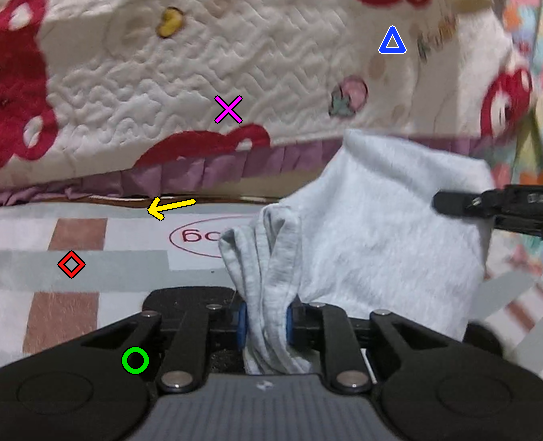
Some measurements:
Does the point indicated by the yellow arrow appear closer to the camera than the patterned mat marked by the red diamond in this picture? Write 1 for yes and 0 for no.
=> 0
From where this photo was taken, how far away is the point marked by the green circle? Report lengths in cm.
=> 6.6cm.
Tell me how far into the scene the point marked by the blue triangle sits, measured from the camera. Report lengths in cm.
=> 40.7cm.
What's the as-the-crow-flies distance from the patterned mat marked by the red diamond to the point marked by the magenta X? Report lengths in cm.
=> 27.7cm.
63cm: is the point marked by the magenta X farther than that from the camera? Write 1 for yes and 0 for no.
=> 0
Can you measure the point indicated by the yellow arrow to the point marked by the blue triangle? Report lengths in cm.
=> 46.8cm.
